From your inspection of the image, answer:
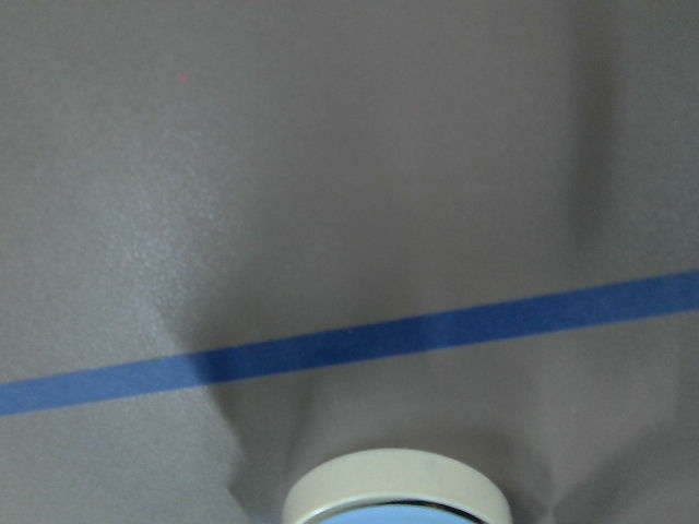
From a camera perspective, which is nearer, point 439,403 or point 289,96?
point 289,96

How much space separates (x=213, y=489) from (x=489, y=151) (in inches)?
4.75

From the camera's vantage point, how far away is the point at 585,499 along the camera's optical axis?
143 mm

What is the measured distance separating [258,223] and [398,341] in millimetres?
42

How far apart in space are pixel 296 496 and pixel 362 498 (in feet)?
0.07

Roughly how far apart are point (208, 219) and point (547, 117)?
0.227 feet

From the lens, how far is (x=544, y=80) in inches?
3.53

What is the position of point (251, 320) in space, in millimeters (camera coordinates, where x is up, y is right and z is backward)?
(-13, -23, -118)

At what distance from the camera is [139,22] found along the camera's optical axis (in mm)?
87

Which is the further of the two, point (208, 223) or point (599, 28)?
point (208, 223)

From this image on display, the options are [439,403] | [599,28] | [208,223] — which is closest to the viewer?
[599,28]

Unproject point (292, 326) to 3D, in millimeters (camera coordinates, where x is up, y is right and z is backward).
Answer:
(-15, -13, -118)

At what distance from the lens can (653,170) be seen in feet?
0.32

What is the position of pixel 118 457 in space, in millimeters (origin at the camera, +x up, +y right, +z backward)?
(-55, -65, -143)

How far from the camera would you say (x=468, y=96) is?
3.60 inches

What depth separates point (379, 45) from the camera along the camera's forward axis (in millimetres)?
88

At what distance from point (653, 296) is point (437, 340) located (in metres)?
0.05

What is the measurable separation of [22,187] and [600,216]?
4.62 inches

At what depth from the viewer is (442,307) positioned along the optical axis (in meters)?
0.11

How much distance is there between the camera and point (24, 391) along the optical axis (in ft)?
0.43

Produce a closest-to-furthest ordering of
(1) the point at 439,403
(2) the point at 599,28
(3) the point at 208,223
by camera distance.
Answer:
(2) the point at 599,28
(3) the point at 208,223
(1) the point at 439,403

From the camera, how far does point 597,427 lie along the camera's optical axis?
0.424 ft

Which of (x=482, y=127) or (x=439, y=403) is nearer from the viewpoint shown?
(x=482, y=127)
